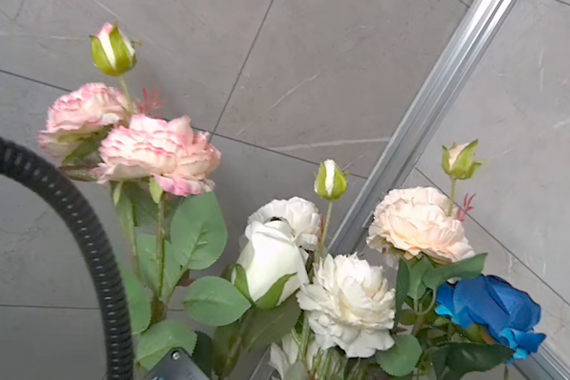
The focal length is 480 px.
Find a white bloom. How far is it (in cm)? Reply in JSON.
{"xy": [347, 301], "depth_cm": 32.2}
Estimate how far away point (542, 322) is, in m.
0.537
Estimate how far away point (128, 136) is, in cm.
28.1
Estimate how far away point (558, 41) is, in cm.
56.5
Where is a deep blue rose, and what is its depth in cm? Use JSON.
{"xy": [486, 301], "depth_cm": 33.9}
